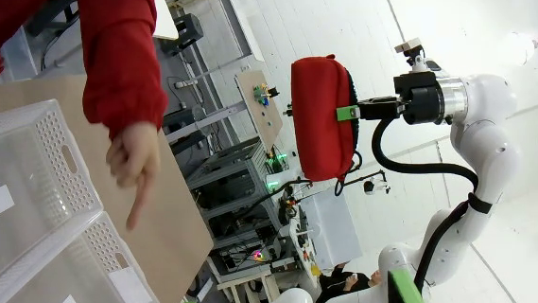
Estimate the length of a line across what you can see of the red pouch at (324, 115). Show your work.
Physical size ≈ 20.6 cm
Edge pixels: (319, 57), (331, 178)
Size in pixels = √((331 - 319)² + (178 - 57)²) = 122 px
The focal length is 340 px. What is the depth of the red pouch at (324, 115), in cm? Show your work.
Depth = focal length · physical size / size in pixels = 340 · 20.6 / 122 = 57.4 cm
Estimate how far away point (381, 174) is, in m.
4.078
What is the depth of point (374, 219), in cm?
430.5
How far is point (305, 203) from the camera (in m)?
2.972
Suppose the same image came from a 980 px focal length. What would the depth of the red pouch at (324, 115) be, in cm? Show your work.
Depth = focal length · physical size / size in pixels = 980 · 20.6 / 122 = 165.5 cm
